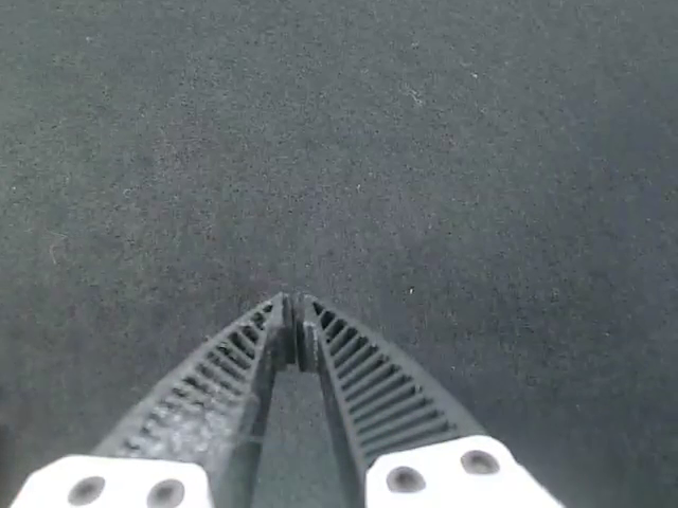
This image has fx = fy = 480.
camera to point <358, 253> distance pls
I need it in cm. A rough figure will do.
Depth: 19 centimetres.
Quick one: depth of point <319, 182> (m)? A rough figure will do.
0.20 metres from the camera.
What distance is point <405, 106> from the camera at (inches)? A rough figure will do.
It's about 8 inches away.
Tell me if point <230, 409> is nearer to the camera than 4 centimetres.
no
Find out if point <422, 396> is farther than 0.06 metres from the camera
yes
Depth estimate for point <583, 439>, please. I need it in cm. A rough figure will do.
16 centimetres or so.
